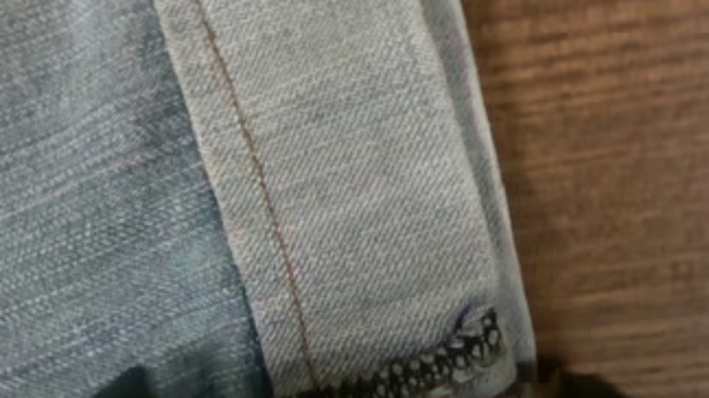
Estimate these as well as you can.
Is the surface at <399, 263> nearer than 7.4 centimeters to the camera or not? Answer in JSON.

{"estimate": false}

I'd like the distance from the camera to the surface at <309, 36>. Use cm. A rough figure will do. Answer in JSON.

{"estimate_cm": 9}

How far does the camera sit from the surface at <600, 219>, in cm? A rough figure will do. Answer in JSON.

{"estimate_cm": 10}

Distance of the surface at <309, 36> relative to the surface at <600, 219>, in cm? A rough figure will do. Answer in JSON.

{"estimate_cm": 5}

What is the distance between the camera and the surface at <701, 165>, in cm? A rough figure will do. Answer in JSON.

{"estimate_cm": 9}

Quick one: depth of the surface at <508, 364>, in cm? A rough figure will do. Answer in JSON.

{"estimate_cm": 10}

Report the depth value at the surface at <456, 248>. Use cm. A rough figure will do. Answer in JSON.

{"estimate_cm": 10}

